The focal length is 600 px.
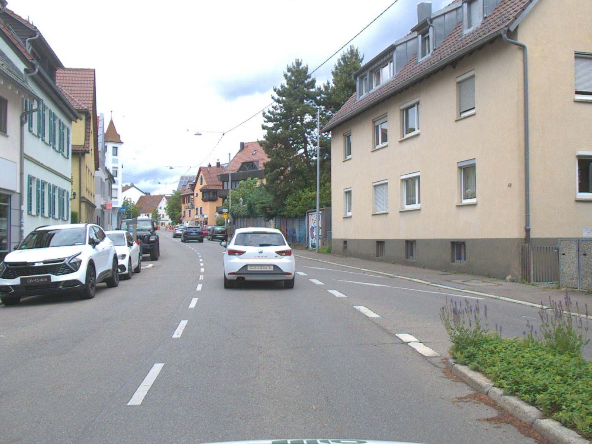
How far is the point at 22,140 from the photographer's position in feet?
68.9

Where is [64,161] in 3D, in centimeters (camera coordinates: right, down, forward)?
(-1127, -284, 2901)

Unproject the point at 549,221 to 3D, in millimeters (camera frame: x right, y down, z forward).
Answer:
(7425, -17, 17597)

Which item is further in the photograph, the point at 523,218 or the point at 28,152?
the point at 28,152

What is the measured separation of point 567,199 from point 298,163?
23.7 metres

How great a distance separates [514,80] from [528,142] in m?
1.86

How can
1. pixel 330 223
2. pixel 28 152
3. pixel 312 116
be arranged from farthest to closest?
pixel 312 116
pixel 330 223
pixel 28 152

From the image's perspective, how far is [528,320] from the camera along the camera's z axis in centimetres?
1068

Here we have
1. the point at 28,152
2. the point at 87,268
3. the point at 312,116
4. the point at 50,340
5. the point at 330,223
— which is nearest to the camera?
the point at 50,340

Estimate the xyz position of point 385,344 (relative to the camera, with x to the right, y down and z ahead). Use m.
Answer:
(1.15, 1.51, 7.71)

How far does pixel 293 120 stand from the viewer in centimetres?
4071

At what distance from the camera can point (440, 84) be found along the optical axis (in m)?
22.0

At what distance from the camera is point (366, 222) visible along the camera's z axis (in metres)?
29.0

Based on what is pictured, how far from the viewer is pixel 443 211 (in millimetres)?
21777

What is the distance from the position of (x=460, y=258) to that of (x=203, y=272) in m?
8.93

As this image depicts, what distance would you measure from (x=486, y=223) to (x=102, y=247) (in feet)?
38.6

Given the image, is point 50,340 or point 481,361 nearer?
point 481,361

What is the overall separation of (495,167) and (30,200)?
646 inches

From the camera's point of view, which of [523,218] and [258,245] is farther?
[523,218]

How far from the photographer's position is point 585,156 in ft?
59.2

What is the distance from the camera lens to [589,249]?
14.8 meters

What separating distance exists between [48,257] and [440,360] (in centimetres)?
868

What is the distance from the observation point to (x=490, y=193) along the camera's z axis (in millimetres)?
18893
